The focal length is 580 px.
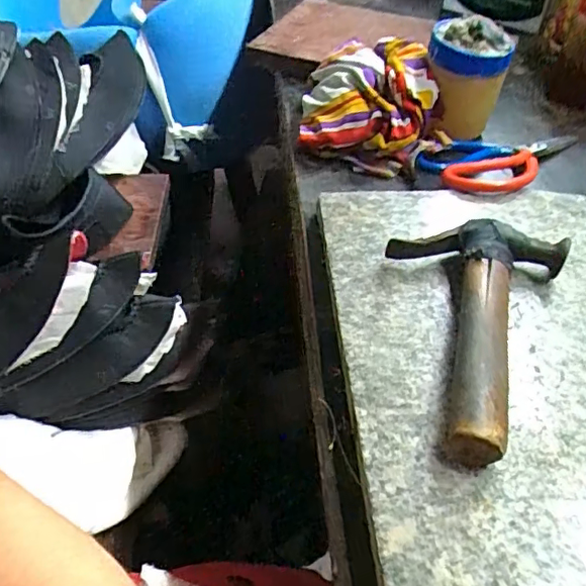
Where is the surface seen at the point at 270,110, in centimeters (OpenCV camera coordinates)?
(-3.2, -25.9, 82.0)

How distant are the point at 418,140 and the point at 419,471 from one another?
323 mm

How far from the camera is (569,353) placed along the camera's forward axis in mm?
363

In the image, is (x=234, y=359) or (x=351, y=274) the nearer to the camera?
(x=351, y=274)

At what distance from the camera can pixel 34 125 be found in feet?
2.193

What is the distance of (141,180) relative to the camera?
2.621ft

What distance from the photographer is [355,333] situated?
0.368m

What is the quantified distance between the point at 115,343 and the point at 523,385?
0.384 m

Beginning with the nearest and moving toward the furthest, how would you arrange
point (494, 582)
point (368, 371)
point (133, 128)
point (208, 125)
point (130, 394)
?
1. point (494, 582)
2. point (368, 371)
3. point (130, 394)
4. point (133, 128)
5. point (208, 125)

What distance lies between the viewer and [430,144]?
0.520 metres

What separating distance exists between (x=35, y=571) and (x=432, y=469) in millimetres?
194

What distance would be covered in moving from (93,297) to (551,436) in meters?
0.422

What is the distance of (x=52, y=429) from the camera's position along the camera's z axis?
57.7cm

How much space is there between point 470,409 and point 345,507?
0.281 ft

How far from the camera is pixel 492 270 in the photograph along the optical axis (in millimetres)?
377

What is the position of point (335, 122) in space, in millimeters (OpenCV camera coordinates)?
(40, -157, 533)

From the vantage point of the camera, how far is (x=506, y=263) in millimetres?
394

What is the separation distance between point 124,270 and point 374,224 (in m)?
0.270

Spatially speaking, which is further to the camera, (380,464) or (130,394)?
(130,394)

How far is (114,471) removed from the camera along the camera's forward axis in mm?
577

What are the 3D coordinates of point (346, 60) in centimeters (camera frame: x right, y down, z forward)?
(5.4, -23.8, 59.1)

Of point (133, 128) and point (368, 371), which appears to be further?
point (133, 128)

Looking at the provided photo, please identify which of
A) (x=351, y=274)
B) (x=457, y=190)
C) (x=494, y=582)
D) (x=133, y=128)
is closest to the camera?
(x=494, y=582)
